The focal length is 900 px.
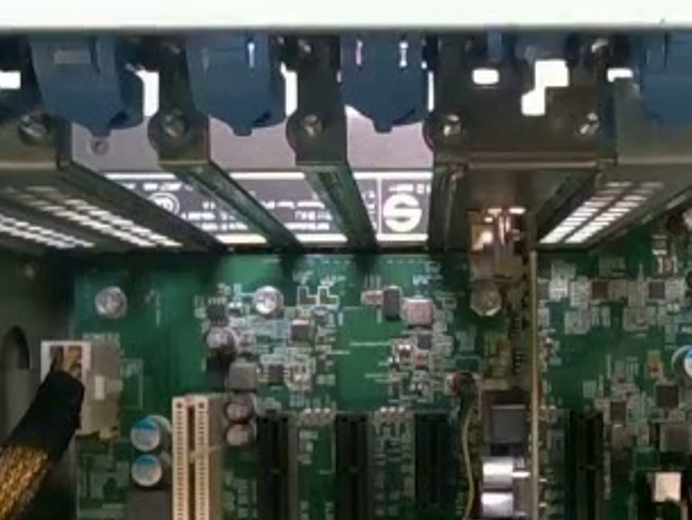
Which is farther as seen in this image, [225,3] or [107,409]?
[107,409]

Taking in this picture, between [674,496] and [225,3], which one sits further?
[674,496]

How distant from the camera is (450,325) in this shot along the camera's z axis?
23.8 cm

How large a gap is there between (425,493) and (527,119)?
0.129 metres

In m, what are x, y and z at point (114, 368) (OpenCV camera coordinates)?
(-0.060, 0.029, 0.239)

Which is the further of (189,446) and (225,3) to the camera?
(189,446)

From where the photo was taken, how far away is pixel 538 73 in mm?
132

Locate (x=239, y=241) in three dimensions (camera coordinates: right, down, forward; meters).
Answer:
(-0.026, -0.004, 0.231)

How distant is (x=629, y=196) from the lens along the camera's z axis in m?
0.158

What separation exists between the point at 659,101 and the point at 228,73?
5.9 centimetres

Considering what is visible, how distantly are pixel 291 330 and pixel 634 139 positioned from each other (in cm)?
12.9

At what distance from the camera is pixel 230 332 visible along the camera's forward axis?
0.241 m

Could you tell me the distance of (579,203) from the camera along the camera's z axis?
0.164 m

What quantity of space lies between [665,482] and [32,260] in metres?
0.170

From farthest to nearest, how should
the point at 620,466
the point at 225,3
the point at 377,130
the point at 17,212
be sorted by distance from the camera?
1. the point at 620,466
2. the point at 17,212
3. the point at 377,130
4. the point at 225,3

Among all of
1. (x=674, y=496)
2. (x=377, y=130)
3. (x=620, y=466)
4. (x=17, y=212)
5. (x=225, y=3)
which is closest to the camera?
(x=225, y=3)

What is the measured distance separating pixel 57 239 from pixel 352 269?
73 mm

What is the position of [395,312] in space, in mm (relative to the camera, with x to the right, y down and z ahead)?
(14, 14, 239)

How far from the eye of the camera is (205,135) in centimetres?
13.7

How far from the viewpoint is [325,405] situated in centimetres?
23.8

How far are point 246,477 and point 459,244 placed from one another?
0.084 meters

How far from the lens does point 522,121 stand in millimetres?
132

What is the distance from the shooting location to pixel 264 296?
242mm
